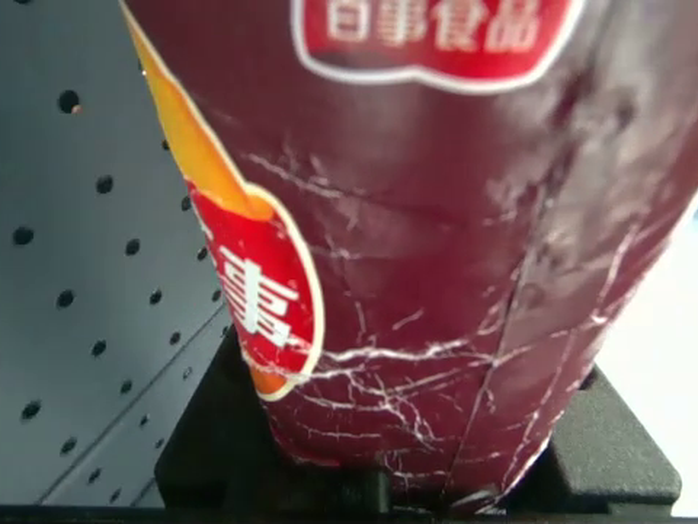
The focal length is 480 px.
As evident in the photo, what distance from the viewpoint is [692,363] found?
10.59 inches

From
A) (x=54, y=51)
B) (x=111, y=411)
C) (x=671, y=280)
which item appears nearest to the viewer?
(x=54, y=51)

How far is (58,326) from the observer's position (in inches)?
5.26

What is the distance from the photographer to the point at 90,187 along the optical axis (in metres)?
0.126

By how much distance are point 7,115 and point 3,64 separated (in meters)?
0.010

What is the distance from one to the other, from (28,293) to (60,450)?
0.202 ft

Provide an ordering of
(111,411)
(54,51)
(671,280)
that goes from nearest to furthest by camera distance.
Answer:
(54,51) → (111,411) → (671,280)

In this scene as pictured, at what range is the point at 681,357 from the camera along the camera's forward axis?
10.71 inches

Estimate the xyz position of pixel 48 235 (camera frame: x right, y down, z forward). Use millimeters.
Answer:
(-76, -7, 120)

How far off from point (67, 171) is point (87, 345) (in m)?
0.057

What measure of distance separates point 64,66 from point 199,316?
10.8cm

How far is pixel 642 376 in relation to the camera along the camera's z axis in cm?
26.2

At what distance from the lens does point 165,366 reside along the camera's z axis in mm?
184

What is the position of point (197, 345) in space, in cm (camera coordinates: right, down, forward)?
(-6.4, 3.5, 20.0)

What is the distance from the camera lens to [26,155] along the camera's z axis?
0.108 m

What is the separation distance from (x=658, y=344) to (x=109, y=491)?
0.967 ft

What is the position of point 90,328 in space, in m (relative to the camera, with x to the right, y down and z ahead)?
(-0.079, 0.020, 0.144)

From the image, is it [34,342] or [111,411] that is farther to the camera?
[111,411]

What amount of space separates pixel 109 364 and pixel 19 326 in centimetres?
3.9

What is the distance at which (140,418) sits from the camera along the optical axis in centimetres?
18.3

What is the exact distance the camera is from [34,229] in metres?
0.116

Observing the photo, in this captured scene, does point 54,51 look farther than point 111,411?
No

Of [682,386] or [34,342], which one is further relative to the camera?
[682,386]
